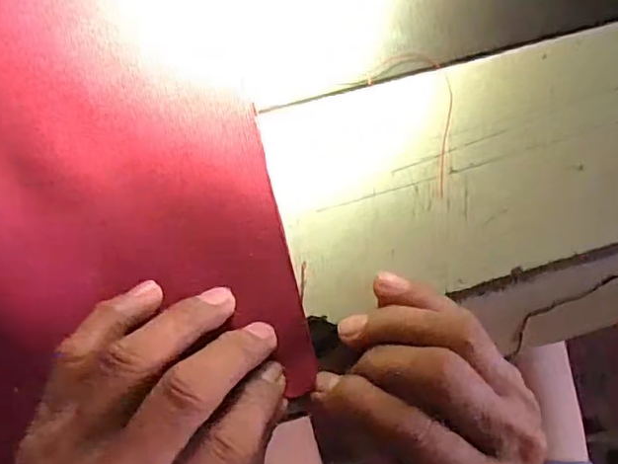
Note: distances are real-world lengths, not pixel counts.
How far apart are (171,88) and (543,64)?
15.4cm

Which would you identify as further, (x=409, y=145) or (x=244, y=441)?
(x=409, y=145)

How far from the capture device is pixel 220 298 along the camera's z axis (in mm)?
233

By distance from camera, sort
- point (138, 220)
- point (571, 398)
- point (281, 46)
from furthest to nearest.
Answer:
point (571, 398) → point (281, 46) → point (138, 220)

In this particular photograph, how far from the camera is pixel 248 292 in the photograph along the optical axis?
240mm

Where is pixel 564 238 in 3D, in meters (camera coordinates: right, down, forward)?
(0.108, 0.004, 0.251)

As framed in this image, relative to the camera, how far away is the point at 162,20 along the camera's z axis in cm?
26.0

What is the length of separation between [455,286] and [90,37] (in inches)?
6.84

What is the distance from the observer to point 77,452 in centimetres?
18.6

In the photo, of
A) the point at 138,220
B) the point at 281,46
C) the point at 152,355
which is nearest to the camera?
the point at 152,355

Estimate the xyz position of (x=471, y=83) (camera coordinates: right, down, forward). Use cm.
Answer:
(6.9, -6.0, 26.3)

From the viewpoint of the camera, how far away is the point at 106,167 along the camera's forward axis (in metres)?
0.246

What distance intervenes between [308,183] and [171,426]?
0.374 feet

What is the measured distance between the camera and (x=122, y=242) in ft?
0.790

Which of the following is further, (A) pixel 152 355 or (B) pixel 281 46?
(B) pixel 281 46

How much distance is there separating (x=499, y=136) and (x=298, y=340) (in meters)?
0.119

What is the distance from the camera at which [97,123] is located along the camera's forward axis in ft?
0.819

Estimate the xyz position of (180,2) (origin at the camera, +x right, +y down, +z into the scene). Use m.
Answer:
(-0.049, -0.087, 0.262)

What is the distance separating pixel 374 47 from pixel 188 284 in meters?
0.126

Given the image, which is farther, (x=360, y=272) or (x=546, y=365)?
(x=546, y=365)

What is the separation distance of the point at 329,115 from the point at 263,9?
50 mm

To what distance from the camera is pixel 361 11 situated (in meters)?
0.272

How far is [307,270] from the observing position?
0.247 m
